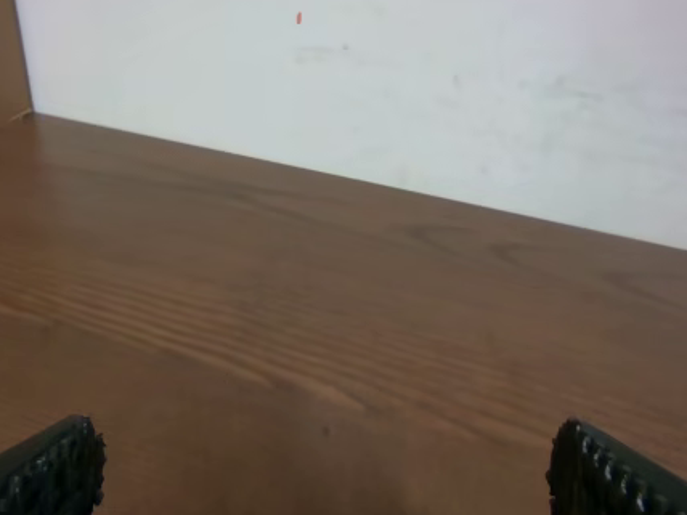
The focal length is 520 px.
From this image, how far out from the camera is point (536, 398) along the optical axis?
1.150 feet

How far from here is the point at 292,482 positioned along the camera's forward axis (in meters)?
0.271

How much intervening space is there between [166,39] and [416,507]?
0.548 meters

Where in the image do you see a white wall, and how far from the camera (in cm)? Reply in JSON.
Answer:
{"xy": [458, 85], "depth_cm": 54.9}

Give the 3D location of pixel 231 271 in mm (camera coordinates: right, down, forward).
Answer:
(-91, 12, 425)

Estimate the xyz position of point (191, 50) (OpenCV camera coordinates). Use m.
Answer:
(-0.172, -0.234, 0.586)

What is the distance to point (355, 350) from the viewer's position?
365 mm

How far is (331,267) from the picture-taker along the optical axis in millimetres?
453

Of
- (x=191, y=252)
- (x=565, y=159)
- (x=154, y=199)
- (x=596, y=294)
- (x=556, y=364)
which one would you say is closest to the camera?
(x=556, y=364)

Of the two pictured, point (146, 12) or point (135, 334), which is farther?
point (146, 12)

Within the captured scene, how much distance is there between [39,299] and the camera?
14.32 inches

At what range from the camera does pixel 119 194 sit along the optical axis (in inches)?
20.10

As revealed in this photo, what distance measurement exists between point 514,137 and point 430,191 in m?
0.108

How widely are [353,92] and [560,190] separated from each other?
253mm

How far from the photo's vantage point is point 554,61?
0.522m

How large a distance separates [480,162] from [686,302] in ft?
0.793

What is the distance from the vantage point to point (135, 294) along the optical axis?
0.383m

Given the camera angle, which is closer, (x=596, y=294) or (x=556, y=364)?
(x=556, y=364)
